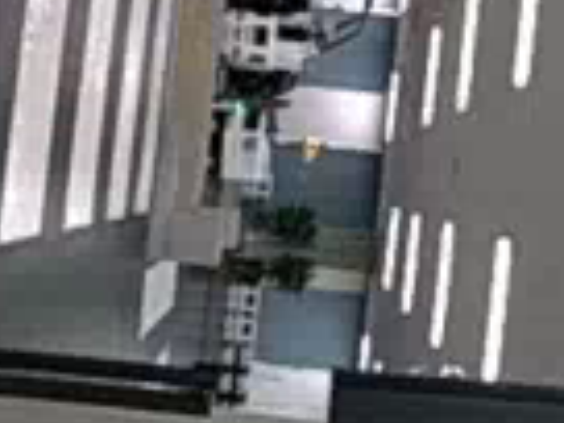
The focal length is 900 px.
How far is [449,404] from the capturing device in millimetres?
1728

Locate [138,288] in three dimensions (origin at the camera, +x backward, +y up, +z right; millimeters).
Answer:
(-6423, -535, -1009)

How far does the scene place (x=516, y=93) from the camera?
6776 mm

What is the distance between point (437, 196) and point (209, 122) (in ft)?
10.081

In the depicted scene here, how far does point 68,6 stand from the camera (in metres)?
3.752

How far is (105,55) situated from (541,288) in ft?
9.934

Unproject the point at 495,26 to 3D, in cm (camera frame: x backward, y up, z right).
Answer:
(-752.9, 157.8, 181.8)

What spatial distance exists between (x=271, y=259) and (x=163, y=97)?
288.31 inches

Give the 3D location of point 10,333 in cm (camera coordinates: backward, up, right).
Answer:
(-354.0, -47.2, -105.5)

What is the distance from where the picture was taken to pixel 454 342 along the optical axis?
7.737 metres

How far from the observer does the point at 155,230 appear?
22.017 ft

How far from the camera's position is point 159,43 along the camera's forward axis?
20.048 ft

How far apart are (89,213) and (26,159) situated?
3.735 ft

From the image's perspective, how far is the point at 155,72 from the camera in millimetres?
6013

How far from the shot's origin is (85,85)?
13.772 ft

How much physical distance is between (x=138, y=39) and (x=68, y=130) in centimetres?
146.0

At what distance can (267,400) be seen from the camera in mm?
12973

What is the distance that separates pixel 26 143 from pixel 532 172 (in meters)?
3.819
